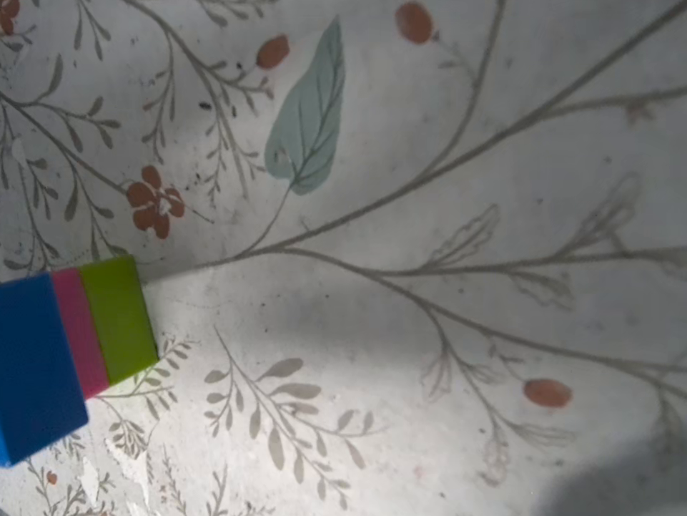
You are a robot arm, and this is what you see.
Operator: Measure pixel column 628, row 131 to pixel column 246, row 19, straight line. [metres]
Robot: Somewhere around 0.079 metres.
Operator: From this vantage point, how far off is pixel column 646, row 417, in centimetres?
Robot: Approximately 9.5 centimetres.
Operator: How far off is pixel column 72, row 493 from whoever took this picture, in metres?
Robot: Maybe 0.165 metres.
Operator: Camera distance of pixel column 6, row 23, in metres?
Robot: It's about 0.139 metres away.
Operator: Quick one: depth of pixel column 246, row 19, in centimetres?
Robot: Approximately 11.1 centimetres.
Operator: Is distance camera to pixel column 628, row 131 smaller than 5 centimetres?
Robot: nope
